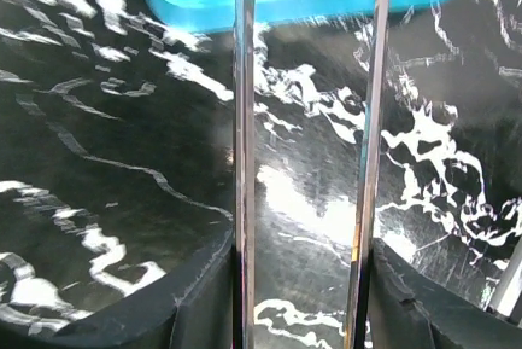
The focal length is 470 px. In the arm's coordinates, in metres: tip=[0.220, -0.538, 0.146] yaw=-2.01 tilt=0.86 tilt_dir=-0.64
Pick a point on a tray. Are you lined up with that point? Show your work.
Tray: pixel (193, 10)
Going straight down, the gripper lands at: (254, 214)
Error right in the picture ≈ -0.035 m
Error up in the picture ≈ 0.098 m
Picture right, in the arm's axes = (cos(yaw), sin(yaw)) = (cos(-2.01), sin(-2.01)) = (-0.425, -0.905)
Picture up, in the arm's axes = (-sin(yaw), cos(yaw)) = (0.905, -0.425)
Move = error right · picture right + error up · picture up = -0.035 · (-0.425, -0.905) + 0.098 · (0.905, -0.425) = (0.104, -0.010) m
Goal = tip + move = (0.220, -0.538) + (0.104, -0.010) = (0.324, -0.548) m
Distance to move = √(0.104² + (-0.010)²) = 0.104 m
Lined up (within 0.02 m)? 0.104 ≥ 0.02, so no
